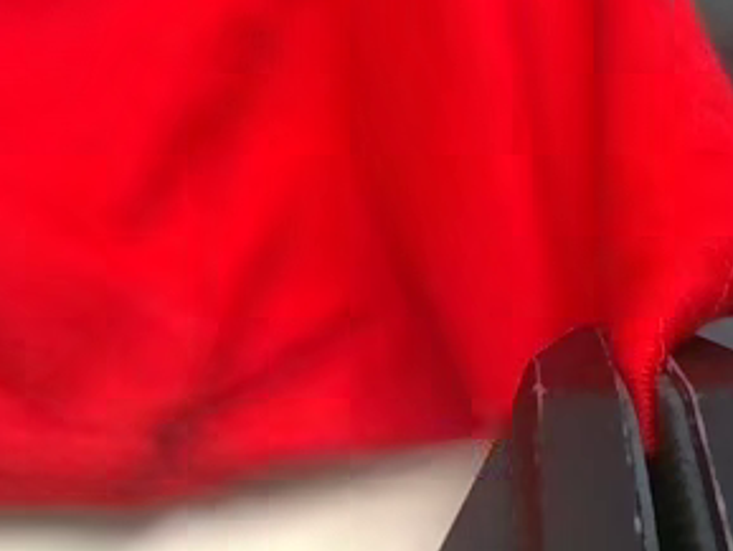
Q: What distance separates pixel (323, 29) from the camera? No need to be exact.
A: 14 cm
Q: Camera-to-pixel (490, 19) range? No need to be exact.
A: 12 cm
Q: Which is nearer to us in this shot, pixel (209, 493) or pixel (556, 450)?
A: pixel (556, 450)
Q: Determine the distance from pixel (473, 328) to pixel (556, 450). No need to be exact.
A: 4 cm
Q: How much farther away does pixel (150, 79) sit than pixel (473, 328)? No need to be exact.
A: 2 cm
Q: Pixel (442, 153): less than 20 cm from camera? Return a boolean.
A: true
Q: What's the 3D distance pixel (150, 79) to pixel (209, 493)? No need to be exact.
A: 5 cm
